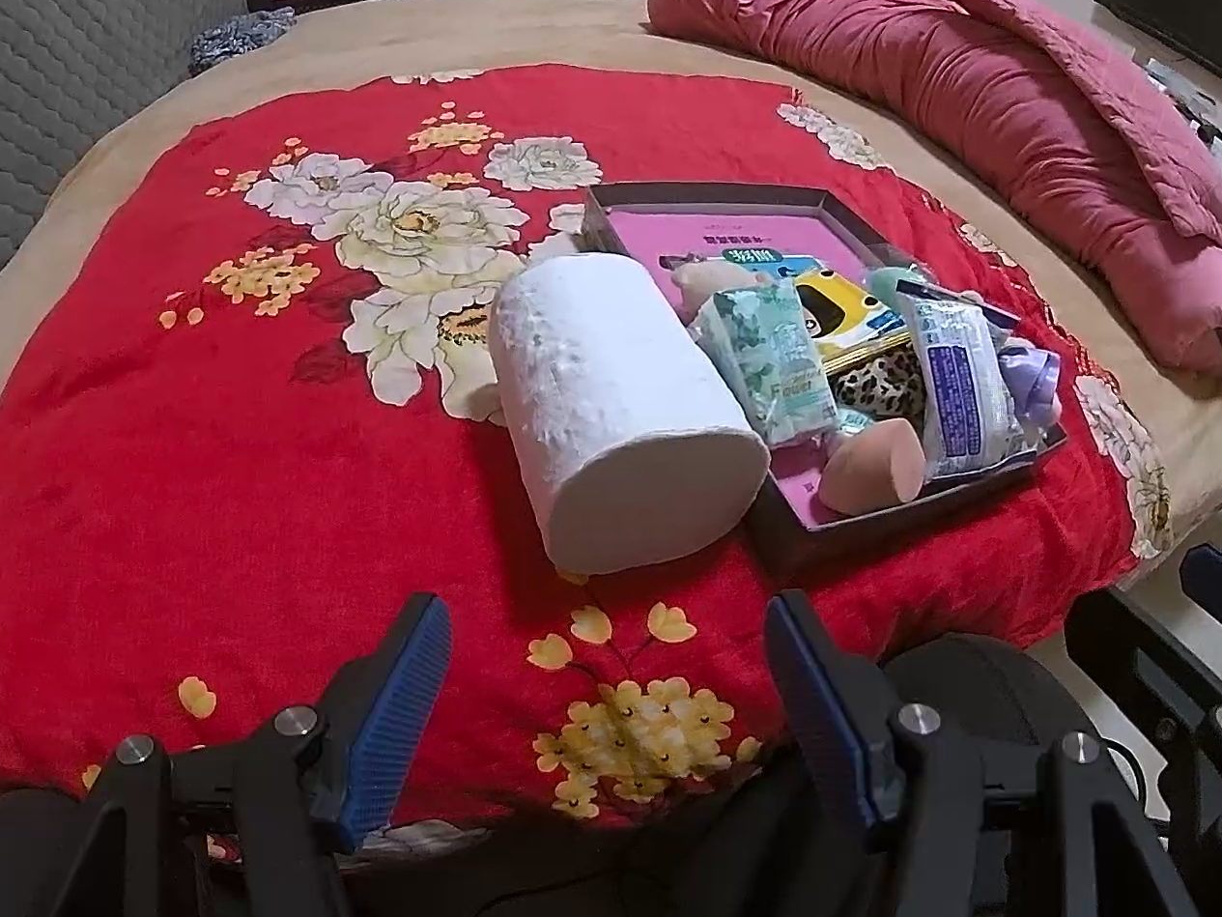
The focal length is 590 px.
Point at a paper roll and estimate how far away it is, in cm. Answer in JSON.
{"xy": [637, 453], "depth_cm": 19.8}
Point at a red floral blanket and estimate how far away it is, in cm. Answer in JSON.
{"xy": [244, 440], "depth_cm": 26.4}
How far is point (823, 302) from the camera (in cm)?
32.7
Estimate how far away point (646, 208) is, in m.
0.426
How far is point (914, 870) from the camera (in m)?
0.047
